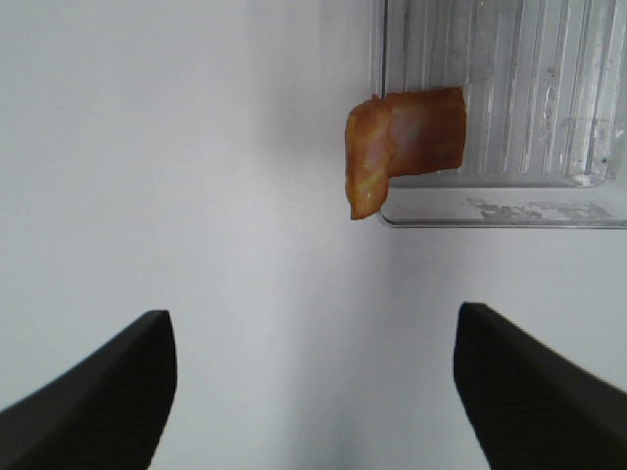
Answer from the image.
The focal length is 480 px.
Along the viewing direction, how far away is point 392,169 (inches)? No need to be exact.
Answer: 10 in
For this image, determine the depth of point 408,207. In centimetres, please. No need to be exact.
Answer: 26 cm
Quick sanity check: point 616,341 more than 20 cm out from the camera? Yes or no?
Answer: yes
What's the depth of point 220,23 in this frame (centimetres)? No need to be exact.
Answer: 25 cm
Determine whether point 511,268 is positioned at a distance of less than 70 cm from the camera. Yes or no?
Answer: yes
